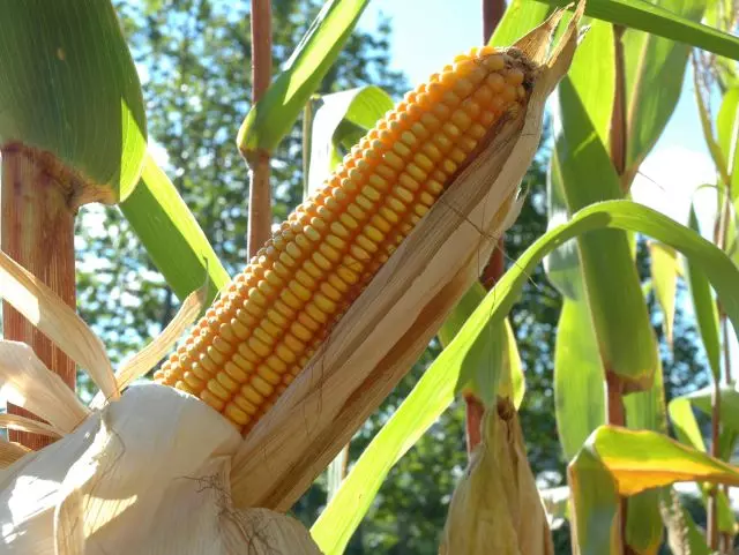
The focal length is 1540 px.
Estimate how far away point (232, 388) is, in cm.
98.5
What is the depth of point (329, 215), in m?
0.994
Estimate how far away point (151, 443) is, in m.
0.936
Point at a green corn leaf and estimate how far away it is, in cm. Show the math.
Position in the image: (604, 250)
Edge pixels: (565, 77), (639, 389)
Apparent size = √((639 − 565)² + (389 − 77)²) = 321 px
True size ≈ 28.0 cm
Distance from the camera = focal length × true size ÷ apparent size = 1540 × 28.0 ÷ 321 = 134.3 cm
